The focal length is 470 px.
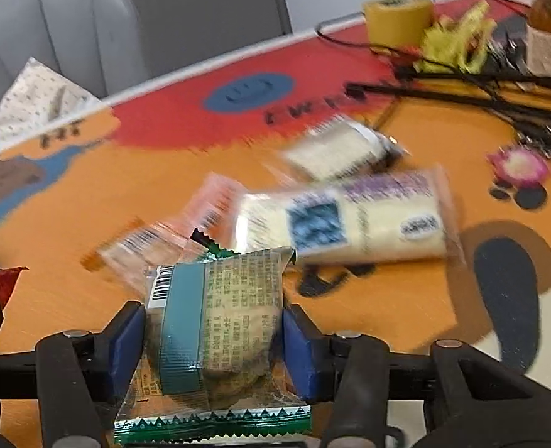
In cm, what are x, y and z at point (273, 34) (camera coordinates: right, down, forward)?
(0.6, -85.8, 202.9)

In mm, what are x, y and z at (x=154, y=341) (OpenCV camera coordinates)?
(-34, 34, 129)

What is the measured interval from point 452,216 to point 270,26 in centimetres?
196.4

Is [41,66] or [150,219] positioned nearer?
[150,219]

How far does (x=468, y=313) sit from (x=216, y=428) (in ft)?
0.50

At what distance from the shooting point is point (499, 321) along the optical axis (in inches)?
8.46

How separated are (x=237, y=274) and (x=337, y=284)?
0.393ft

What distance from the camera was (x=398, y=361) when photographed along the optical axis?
9.8 cm

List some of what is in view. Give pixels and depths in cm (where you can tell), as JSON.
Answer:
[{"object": "small clear pack", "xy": [336, 149]}, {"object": "teal band", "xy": [183, 330]}, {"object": "large pale bread pack", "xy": [353, 220], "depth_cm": 25.2}, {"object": "yellow tape roll", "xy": [397, 14], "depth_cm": 45.2}]

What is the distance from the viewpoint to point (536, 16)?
0.35 metres

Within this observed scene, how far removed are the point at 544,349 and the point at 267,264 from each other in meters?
0.15

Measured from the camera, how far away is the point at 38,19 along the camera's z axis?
0.95 m

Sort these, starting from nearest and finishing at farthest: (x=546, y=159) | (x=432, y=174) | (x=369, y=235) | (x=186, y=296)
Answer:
(x=186, y=296), (x=369, y=235), (x=432, y=174), (x=546, y=159)

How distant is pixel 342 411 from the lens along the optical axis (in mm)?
72

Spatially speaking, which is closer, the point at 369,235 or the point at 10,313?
the point at 369,235

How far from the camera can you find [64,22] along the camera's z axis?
956mm

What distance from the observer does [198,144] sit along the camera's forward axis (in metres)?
0.41

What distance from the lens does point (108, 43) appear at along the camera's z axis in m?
0.96
